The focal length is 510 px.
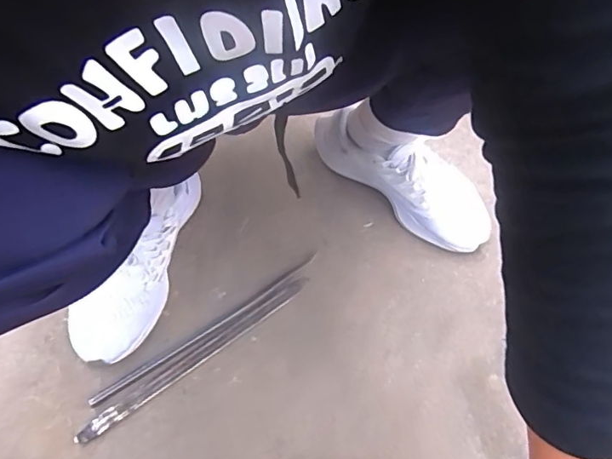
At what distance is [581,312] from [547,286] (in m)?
0.019

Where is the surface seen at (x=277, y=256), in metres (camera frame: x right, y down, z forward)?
(-0.034, 0.032, 0.641)

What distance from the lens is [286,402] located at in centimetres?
56.5

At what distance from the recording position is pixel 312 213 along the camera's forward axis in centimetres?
67.4

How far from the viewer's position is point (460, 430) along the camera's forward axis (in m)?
0.558

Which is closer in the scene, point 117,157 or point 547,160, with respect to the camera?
point 547,160

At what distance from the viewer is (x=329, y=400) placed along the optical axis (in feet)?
1.847

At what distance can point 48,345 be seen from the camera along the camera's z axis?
588mm

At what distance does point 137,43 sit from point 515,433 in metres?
0.543

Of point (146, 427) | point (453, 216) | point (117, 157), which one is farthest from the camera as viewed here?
point (453, 216)

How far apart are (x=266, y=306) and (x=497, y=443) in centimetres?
28.9

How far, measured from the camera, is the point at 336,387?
570mm

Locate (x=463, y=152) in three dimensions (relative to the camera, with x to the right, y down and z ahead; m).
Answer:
(0.232, -0.115, 0.732)

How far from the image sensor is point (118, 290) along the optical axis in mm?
556

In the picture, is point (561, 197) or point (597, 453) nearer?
point (561, 197)

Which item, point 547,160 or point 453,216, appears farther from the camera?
point 453,216

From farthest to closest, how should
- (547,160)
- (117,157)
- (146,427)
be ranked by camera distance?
(146,427) → (117,157) → (547,160)

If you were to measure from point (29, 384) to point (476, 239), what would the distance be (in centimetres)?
53.5

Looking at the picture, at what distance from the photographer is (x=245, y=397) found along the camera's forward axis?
0.568 m

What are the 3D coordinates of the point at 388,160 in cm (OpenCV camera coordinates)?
(10.1, -8.5, 60.5)

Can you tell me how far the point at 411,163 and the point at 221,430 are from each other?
0.363 meters

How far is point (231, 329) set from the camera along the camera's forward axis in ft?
1.959

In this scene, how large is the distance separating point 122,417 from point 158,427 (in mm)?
39
